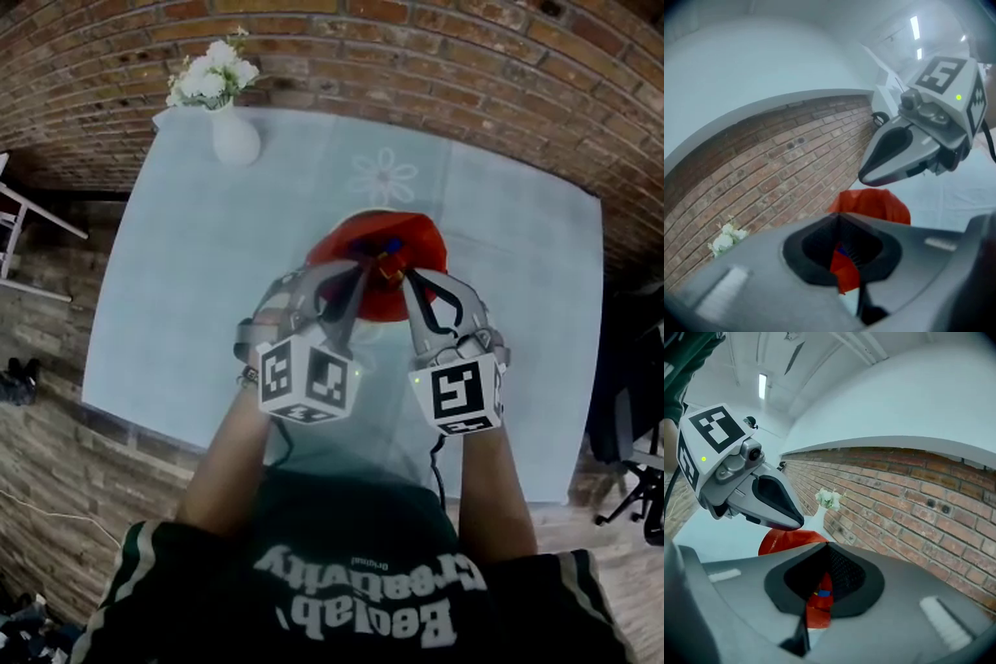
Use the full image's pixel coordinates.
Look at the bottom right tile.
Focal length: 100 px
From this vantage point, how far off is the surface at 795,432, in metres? Approx. 2.043 metres.
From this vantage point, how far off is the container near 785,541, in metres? Approx. 0.178 metres.
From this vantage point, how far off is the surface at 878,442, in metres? Approx. 0.482 metres.
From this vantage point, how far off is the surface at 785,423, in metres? Approx. 2.864 metres.
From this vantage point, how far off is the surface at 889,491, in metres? Approx. 0.470 metres.
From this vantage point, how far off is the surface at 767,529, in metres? Approx. 0.448 metres.
